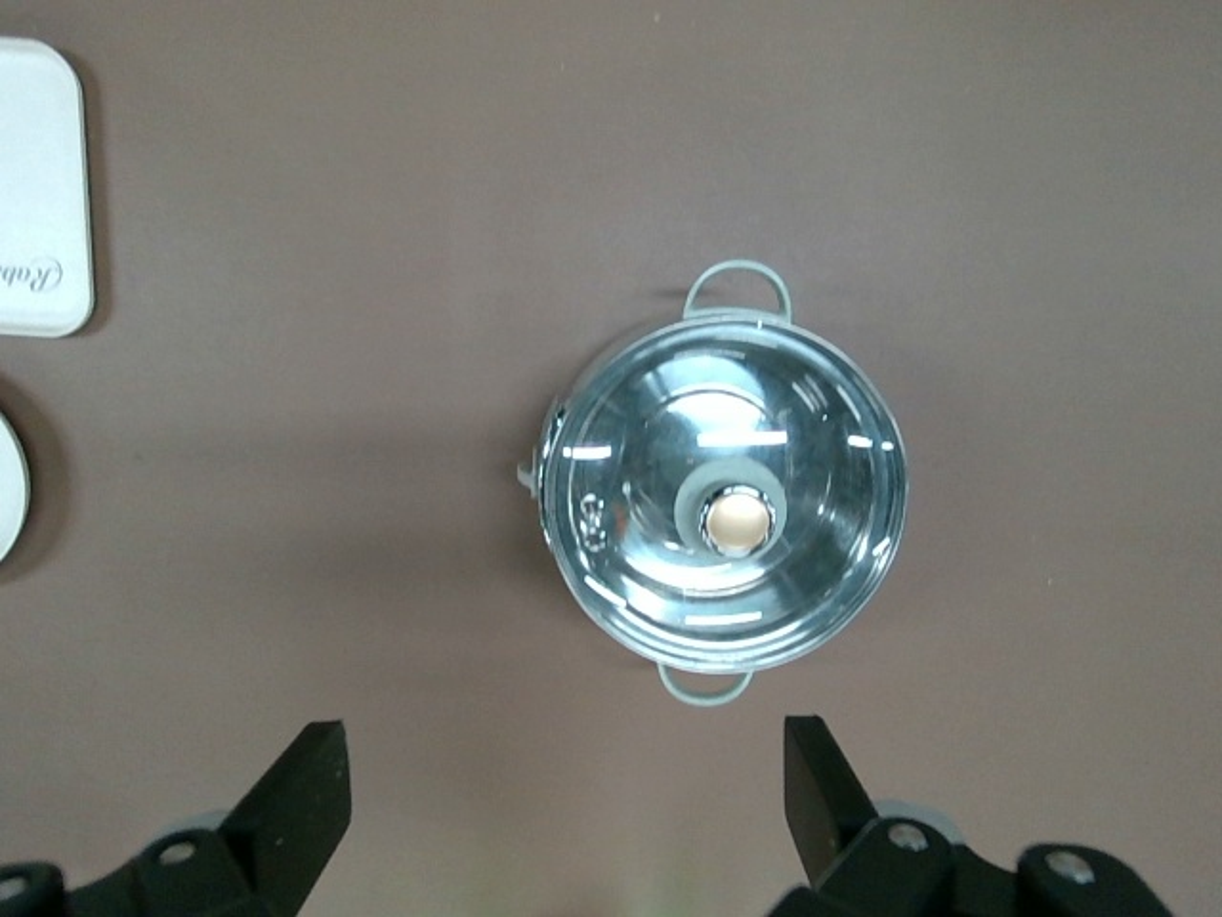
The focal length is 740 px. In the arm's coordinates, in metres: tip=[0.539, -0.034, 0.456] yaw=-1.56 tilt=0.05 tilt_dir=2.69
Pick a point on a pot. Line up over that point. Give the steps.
Pot: at (715, 476)
Spot straight below the gripper: (608, 454)
Error right in the picture ≈ 0.068 m
Error up in the picture ≈ 0.003 m
Picture right, in the arm's axes = (cos(yaw), sin(yaw)) = (cos(-1.56), sin(-1.56)) = (0.011, -1.000)
Picture up, in the arm's axes = (-sin(yaw), cos(yaw)) = (1.000, 0.011)
Move = error right × picture right + error up × picture up = 0.068 × (0.011, -1.000) + 0.003 × (1.000, 0.011) = (0.004, -0.068) m
Target = tip + move = (0.539, -0.034) + (0.004, -0.068) = (0.543, -0.102) m
Length of the move = √(0.004² + (-0.068)²) = 0.068 m
Already lined up (within 0.02 m)? 0.068 ≥ 0.02, so no
